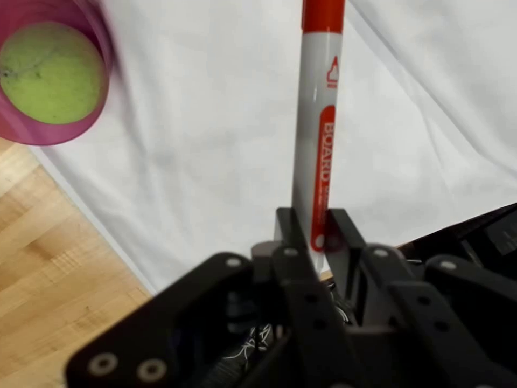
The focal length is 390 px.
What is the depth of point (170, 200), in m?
0.354
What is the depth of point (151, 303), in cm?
9.9
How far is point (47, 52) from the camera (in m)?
0.240
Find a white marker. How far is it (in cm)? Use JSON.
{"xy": [316, 118], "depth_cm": 14.8}
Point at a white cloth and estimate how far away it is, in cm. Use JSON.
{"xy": [200, 162], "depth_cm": 33.4}
